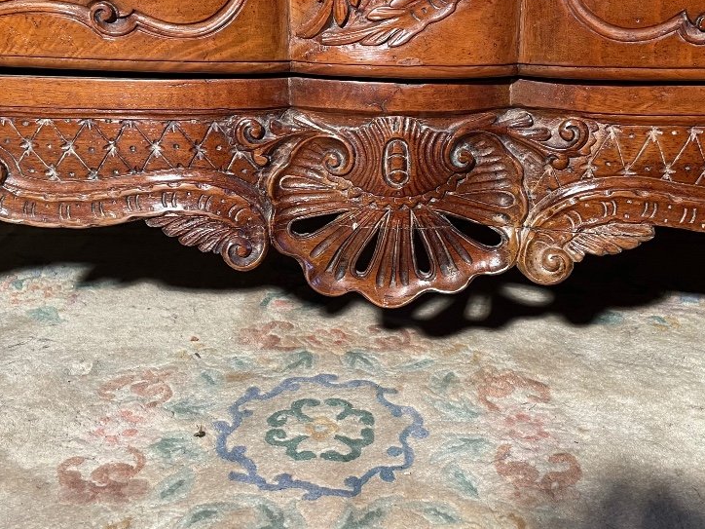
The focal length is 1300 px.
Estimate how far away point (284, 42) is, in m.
0.767
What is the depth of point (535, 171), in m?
0.799
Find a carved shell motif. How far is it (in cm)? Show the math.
Pixel: (397, 207)
Endpoints: (276, 210), (521, 206)
Size in pixels = sqrt((521 - 276)^2 + (210 - 206)^2) = 245 px
True size: about 15.2 cm
Depth = focal length * true size / size in pixels = 1300 * 15.2 / 245 = 80.7 cm
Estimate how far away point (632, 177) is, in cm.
78.9
